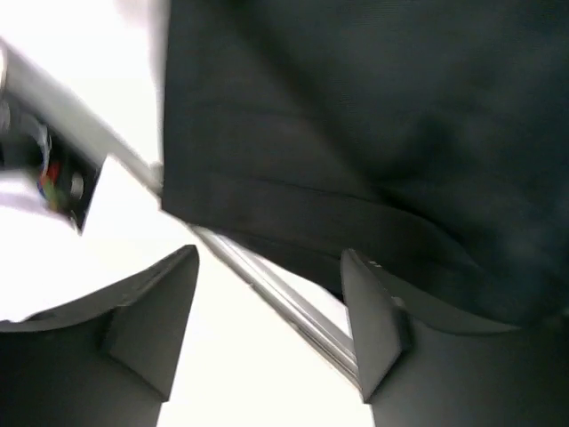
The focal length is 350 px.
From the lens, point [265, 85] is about 10.1 in away.
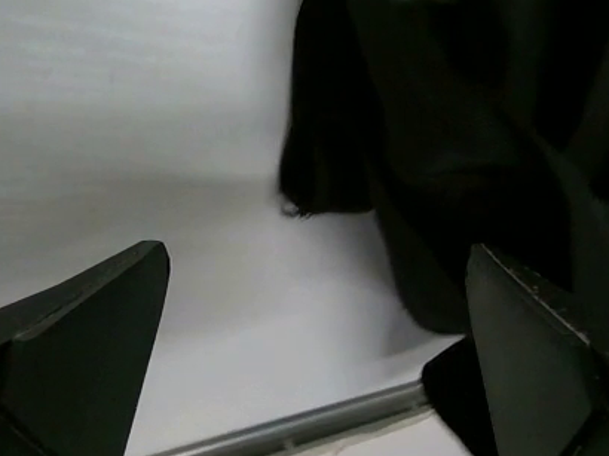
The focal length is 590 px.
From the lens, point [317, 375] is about 12.0 in away.
